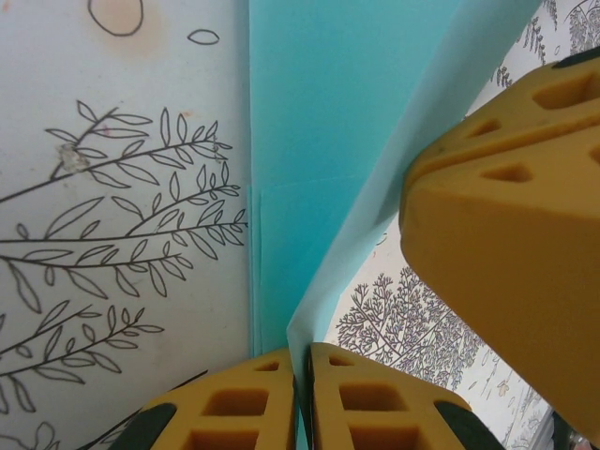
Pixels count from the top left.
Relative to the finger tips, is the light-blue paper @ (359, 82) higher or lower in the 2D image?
higher
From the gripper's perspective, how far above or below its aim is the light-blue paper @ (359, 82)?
up: 2.5 inches
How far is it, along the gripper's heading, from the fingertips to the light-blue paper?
1.0 inches
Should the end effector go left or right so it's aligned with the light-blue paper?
right
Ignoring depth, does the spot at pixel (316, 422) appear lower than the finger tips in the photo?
yes
